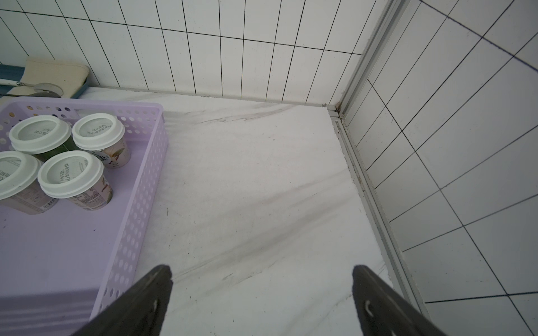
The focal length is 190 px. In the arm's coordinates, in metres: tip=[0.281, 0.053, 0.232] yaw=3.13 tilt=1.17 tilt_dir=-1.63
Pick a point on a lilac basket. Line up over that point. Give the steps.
Lilac basket: at (57, 247)
Where the gripper would land: (241, 315)
Error right in the image ≈ -0.278 m
Error up in the image ≈ 0.069 m
Image right, in the arm's axes = (cos(yaw), sin(yaw)) = (cos(3.13), sin(3.13)) = (-1.000, 0.012)
Image up, in the arm's axes = (-sin(yaw), cos(yaw)) = (-0.012, -1.000)
Move = error right × image right + error up × image up = -0.278 × (-1.000, 0.012) + 0.069 × (-0.012, -1.000) = (0.277, -0.072) m
New position = tip + move = (0.281, 0.053) + (0.277, -0.072) = (0.558, -0.019) m
Distance to move = √(0.277² + (-0.072)²) = 0.286 m
Lined up before moving (within 0.02 m)? 0.286 ≥ 0.02, so no
